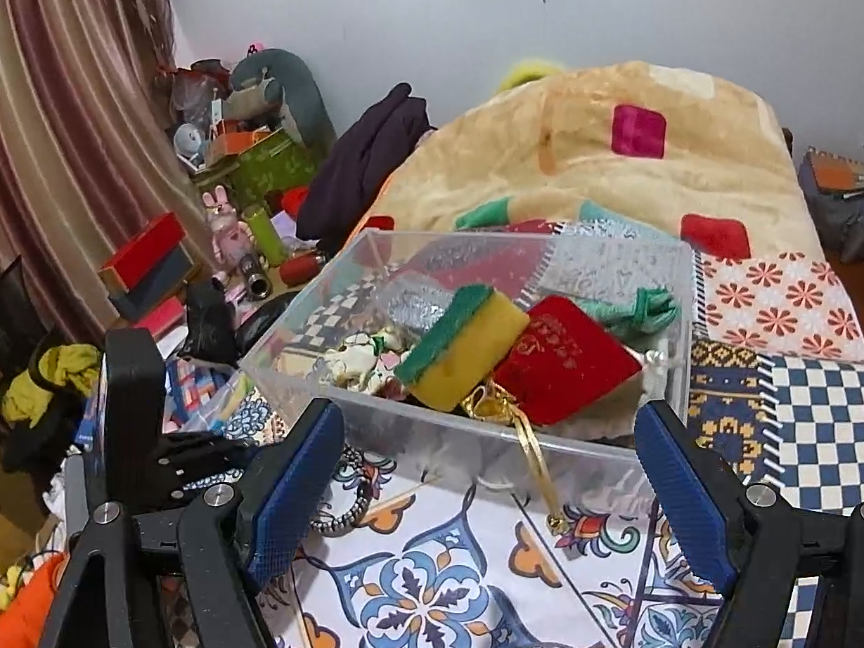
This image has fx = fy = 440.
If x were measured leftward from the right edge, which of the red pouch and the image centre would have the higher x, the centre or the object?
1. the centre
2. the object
1.
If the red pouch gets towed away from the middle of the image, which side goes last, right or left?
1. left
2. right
1.
